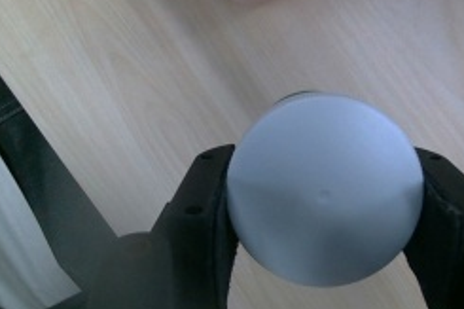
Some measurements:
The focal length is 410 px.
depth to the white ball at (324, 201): 3.3 inches
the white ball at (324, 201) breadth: 1.6 inches
